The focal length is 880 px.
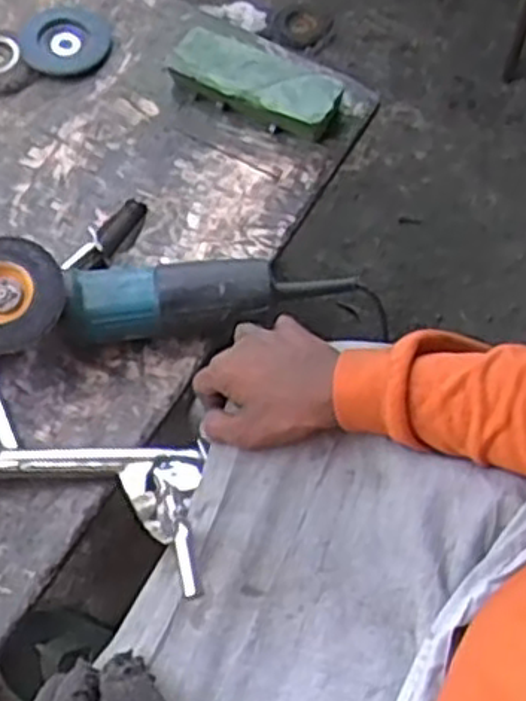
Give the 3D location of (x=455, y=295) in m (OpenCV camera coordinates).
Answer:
(0.277, -0.080, 1.252)

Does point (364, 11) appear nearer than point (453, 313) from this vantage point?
No

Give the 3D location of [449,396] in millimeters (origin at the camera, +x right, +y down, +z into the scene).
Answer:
(123, 30, 575)

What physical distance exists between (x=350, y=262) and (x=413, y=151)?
229mm

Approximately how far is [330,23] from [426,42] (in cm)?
17.0

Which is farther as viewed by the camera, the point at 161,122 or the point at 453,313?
the point at 453,313

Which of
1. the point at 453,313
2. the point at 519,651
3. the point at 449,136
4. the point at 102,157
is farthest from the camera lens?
the point at 449,136

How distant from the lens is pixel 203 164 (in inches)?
35.60

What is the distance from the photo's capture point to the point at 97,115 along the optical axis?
93.1 cm

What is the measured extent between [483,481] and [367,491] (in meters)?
0.082

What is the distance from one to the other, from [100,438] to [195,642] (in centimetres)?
23.4

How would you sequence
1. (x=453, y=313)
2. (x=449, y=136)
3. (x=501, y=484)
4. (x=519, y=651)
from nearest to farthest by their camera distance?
1. (x=519, y=651)
2. (x=501, y=484)
3. (x=453, y=313)
4. (x=449, y=136)

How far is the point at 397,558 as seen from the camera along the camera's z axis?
1.905 feet

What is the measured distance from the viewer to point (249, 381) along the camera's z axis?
25.04 inches

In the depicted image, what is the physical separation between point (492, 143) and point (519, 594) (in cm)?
102.1

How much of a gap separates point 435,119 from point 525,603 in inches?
42.03

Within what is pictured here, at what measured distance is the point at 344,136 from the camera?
0.899 meters

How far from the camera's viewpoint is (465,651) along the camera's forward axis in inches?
18.61

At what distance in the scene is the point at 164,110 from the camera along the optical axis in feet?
3.055

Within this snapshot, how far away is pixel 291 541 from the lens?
0.617 m

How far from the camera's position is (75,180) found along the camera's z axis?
0.902 metres

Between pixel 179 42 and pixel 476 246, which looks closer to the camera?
pixel 179 42

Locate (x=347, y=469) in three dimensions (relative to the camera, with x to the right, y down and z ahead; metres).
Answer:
(0.061, 0.085, 0.630)
